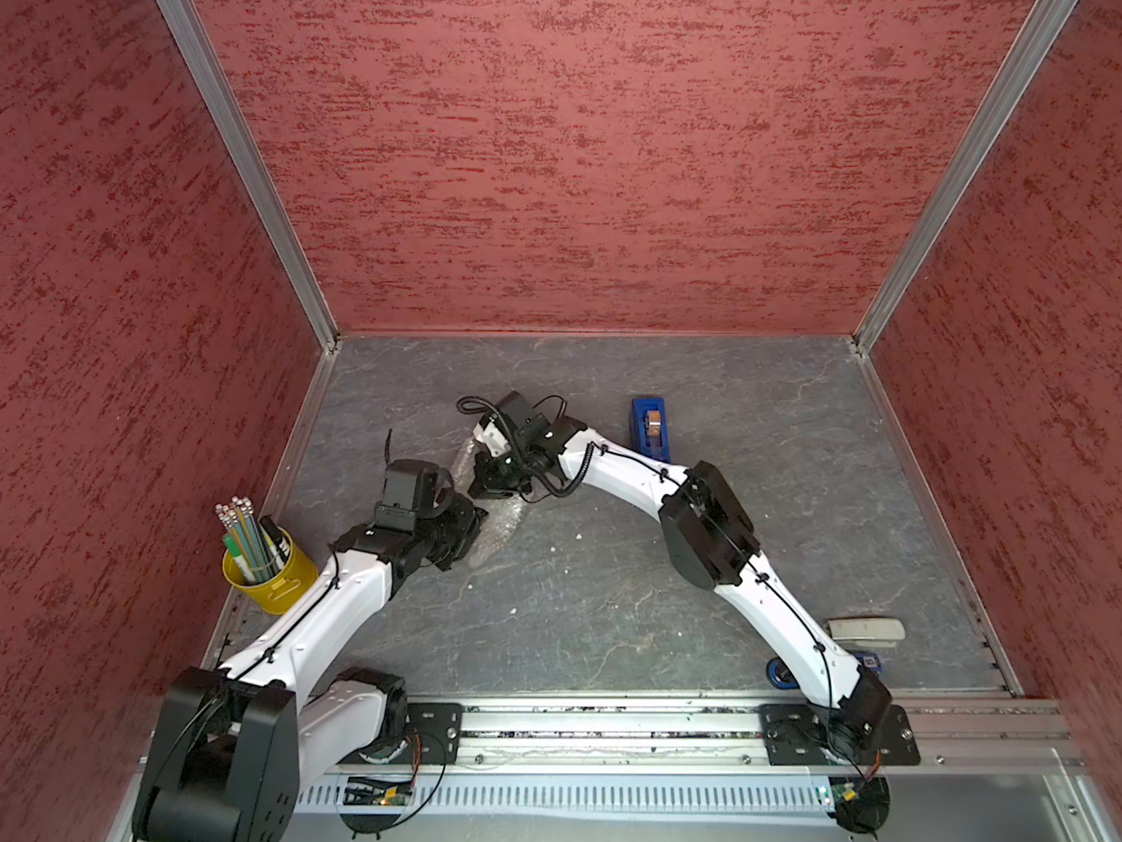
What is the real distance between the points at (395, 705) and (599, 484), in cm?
35.8
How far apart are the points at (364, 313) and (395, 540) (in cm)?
73.8
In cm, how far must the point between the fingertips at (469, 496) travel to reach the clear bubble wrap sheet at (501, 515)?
7.2
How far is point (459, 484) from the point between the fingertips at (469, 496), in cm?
2.8
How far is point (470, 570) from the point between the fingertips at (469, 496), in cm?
13.2
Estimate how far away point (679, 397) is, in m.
1.131
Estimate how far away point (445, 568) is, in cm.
78.2
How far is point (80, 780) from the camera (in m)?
0.645
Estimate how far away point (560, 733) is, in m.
0.768
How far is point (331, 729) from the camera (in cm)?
54.1
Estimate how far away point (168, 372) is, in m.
0.777
